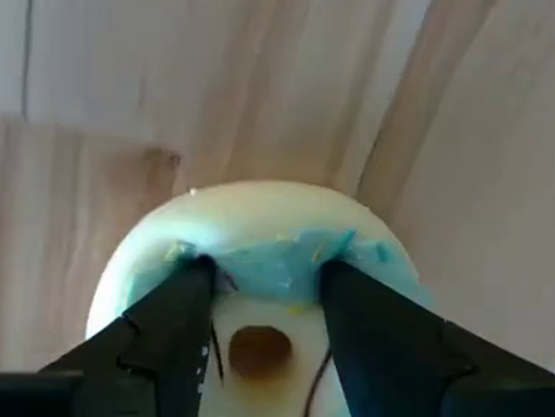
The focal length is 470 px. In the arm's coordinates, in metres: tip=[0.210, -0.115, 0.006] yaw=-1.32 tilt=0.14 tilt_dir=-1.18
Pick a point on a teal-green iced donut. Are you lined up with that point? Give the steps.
Teal-green iced donut: at (260, 228)
Where the gripper would land: (277, 283)
Offset right in the image ~ -0.006 m
Offset up in the image ~ 0.018 m
Image right, in the arm's axes = (cos(yaw), sin(yaw)) = (cos(-1.32), sin(-1.32)) = (0.248, -0.969)
Image up, in the arm's axes = (-sin(yaw), cos(yaw)) = (0.969, 0.248)
Move = offset right * image right + offset up * image up = -0.006 * (0.248, -0.969) + 0.018 * (0.969, 0.248) = (0.016, 0.010) m
New position = tip + move = (0.210, -0.115) + (0.016, 0.010) = (0.226, -0.105) m
Distance to move = sqrt(0.016**2 + 0.010**2) = 0.019 m
Lined up (within 0.02 m)? 0.019 < 0.02, so yes
